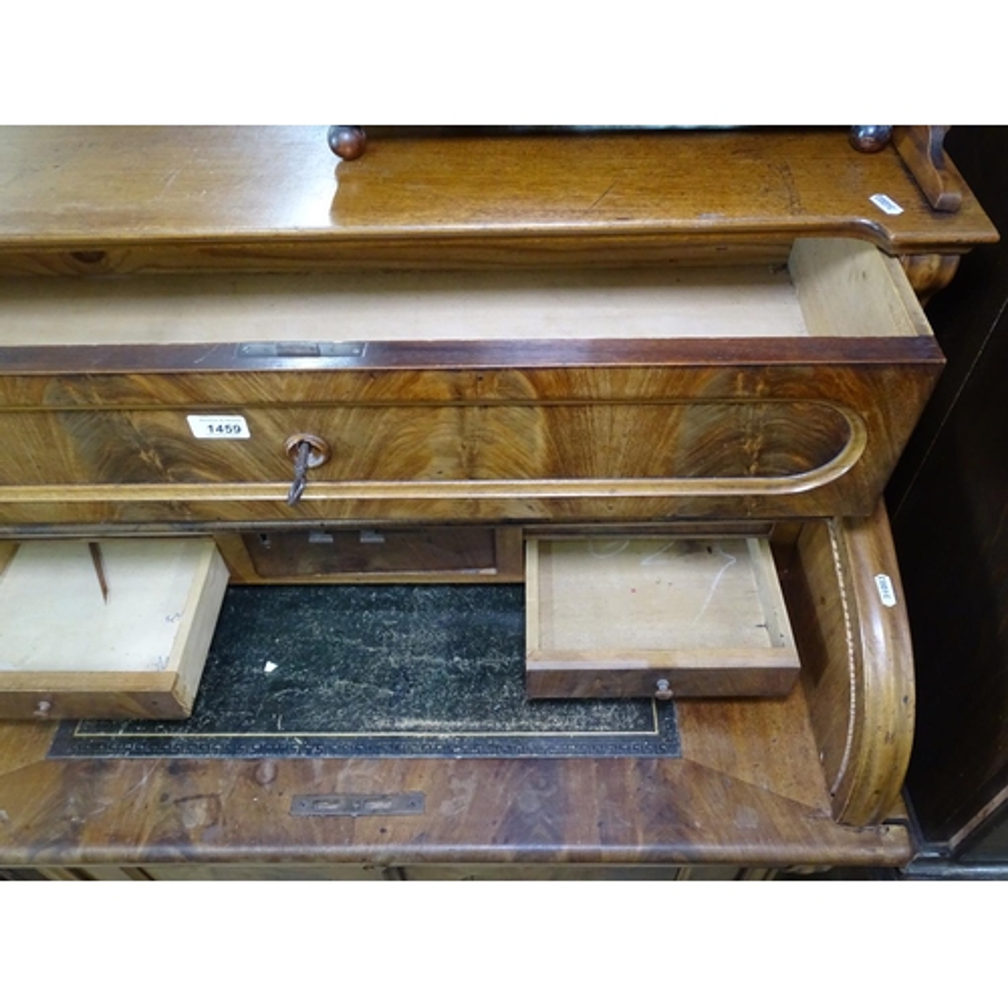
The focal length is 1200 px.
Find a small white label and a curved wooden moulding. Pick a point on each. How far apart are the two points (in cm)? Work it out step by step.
Small white label: pixel (218, 426), depth ≈ 93.1 cm
Curved wooden moulding: pixel (853, 662), depth ≈ 100.8 cm
Offset in the image plane ≈ 55.2 cm
Depth offset = 100.8 - 93.1 = 7.7 cm
Distance = √(offset in the image plane² + depth offset²) = √(55.2² + 7.7²) = 55.7 cm
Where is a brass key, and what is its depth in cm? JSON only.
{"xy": [305, 460], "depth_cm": 95.2}
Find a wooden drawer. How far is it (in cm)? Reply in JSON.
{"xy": [656, 619], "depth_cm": 115.0}
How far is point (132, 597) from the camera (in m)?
1.169
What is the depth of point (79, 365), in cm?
88.2
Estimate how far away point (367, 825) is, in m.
1.057
